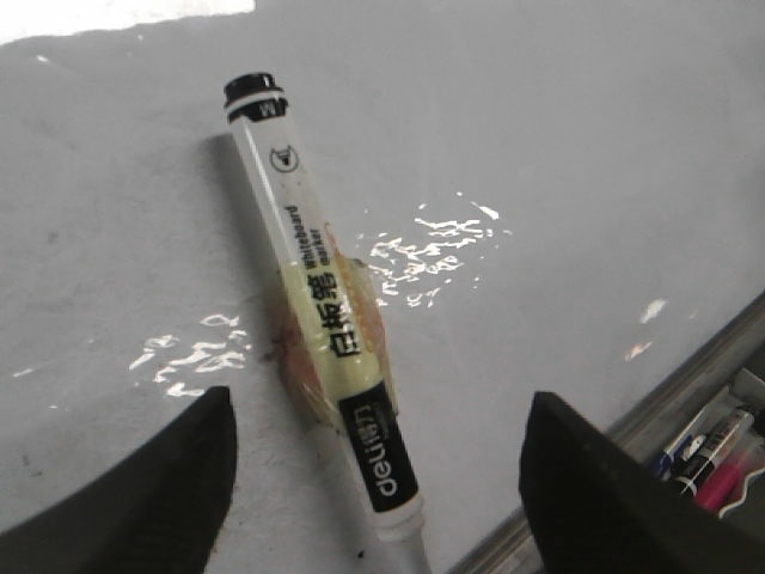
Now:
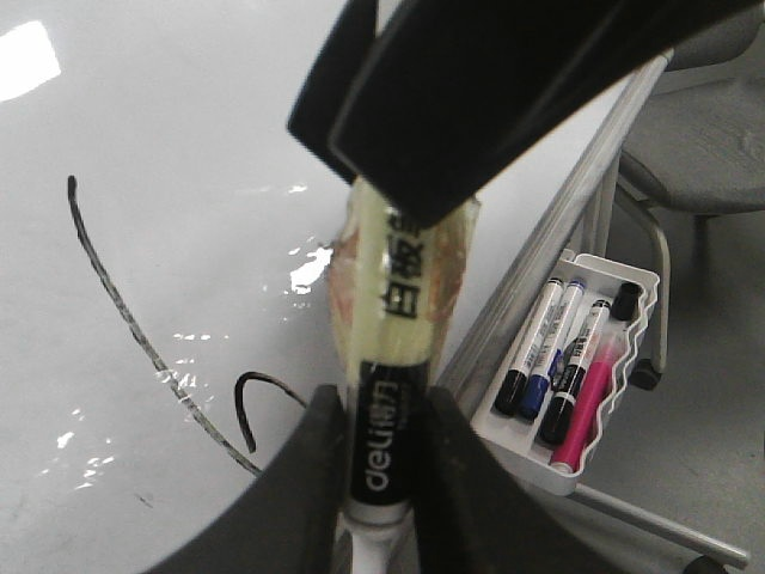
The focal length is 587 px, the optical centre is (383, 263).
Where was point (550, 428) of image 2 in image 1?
hidden
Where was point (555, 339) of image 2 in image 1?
[688, 424]
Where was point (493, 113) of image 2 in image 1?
moved
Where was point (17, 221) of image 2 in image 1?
[375, 90]
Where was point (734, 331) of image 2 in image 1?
out of view
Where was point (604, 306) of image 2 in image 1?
[749, 412]
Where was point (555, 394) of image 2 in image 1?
[675, 477]
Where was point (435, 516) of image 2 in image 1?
on the gripper
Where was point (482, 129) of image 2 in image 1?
moved
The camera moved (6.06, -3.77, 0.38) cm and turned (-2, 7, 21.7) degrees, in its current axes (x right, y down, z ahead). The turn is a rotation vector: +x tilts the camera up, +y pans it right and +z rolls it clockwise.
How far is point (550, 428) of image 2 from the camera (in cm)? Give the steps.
In image 1: hidden, so can't triangulate
Estimated depth: about 40.1 cm
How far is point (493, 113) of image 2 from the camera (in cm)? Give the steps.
In image 1: it moved, so can't triangulate
Estimated depth: about 7.8 cm
